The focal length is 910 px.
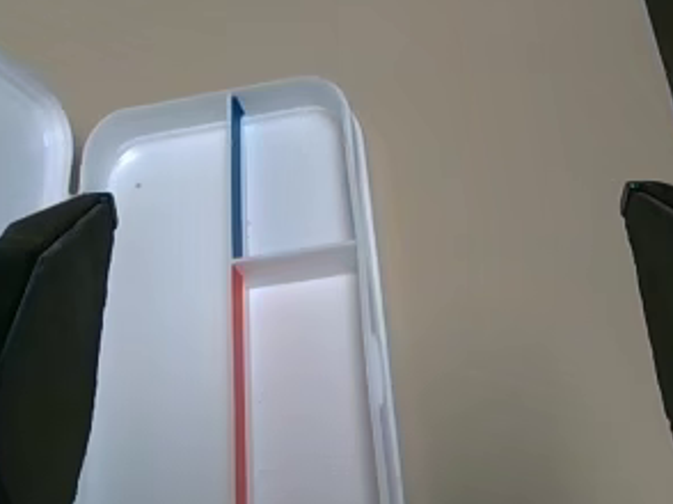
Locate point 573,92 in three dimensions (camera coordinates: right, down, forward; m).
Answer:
(0.073, -0.050, 0.280)

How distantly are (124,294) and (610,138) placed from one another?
150mm

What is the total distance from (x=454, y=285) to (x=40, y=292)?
0.171 m

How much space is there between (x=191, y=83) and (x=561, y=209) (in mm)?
132

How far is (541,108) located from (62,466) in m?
0.211

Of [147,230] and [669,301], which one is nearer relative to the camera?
[669,301]

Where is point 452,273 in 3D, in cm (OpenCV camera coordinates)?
(3.2, 0.5, 25.7)

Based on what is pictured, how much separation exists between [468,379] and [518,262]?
0.037 meters

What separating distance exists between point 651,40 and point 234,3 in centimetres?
14.3

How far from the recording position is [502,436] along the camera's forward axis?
0.233 metres

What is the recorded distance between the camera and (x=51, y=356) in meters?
0.100

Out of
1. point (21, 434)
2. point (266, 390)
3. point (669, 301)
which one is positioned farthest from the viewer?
point (266, 390)

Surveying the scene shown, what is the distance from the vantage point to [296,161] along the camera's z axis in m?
0.281

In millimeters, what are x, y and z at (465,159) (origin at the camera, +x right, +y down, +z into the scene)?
(39, -29, 275)

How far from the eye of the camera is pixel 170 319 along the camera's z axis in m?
0.258

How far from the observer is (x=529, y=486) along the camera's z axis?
22.6cm

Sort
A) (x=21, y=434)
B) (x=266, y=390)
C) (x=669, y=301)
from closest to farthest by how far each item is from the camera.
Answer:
1. (x=21, y=434)
2. (x=669, y=301)
3. (x=266, y=390)

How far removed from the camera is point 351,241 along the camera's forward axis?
10.06 inches

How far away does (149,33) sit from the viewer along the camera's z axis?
32.1 cm

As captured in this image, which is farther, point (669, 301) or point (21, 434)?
point (669, 301)

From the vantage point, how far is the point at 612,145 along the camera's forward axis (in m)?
0.269

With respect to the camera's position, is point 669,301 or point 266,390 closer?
point 669,301

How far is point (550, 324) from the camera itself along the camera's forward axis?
0.806ft
